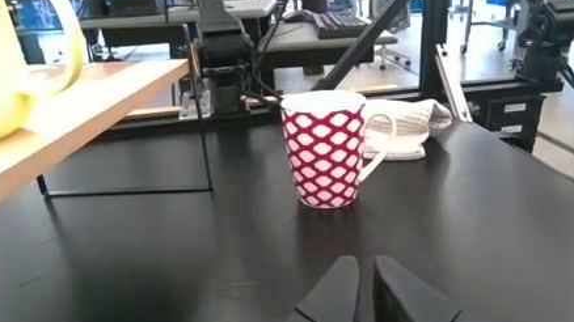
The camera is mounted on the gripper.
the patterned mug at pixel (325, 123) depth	395 mm
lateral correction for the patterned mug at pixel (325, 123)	Left
